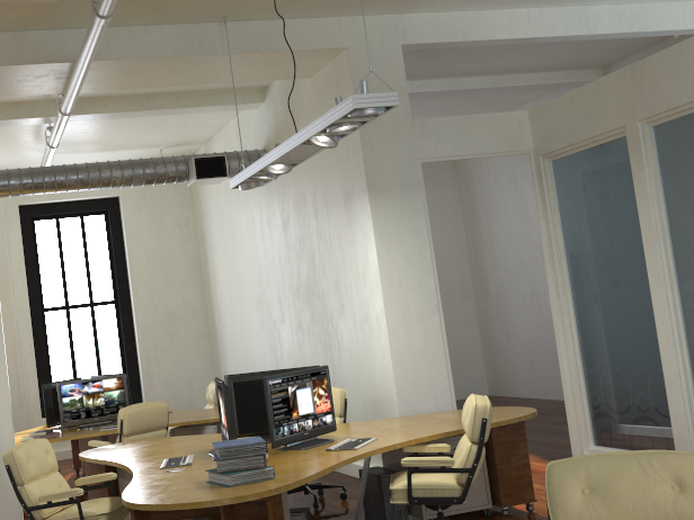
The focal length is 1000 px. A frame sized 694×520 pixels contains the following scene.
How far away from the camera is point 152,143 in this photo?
46.4 ft

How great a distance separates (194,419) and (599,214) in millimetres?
4622

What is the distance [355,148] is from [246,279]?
438cm

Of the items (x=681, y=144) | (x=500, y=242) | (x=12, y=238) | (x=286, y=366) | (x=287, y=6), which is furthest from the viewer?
(x=500, y=242)

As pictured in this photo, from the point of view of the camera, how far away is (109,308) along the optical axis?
76.0 ft

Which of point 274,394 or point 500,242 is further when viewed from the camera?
point 500,242

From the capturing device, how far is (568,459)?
4016 mm

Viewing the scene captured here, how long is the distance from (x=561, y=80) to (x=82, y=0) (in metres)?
7.41

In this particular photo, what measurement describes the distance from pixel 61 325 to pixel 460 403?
33.6 feet

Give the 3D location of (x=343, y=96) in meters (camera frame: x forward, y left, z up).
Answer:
(9.68, 0.05, 1.58)

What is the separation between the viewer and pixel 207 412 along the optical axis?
37.2 ft

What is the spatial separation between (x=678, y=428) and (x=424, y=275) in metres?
2.49

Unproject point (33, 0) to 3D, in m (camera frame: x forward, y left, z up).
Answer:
(7.67, 2.48, 2.06)

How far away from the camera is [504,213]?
53.5 feet

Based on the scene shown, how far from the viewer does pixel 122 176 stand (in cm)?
1133

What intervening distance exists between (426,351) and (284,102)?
3.51m

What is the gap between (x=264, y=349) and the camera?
42.7 ft

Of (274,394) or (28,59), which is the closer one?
(274,394)

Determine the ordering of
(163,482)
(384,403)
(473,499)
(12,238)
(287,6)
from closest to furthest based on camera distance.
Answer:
1. (163,482)
2. (473,499)
3. (287,6)
4. (384,403)
5. (12,238)

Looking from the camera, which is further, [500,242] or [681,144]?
[500,242]

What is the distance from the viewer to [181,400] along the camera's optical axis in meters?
15.5

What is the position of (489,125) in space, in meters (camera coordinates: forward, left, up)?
(9.89, -1.35, 1.30)

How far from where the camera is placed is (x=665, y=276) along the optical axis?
854 centimetres
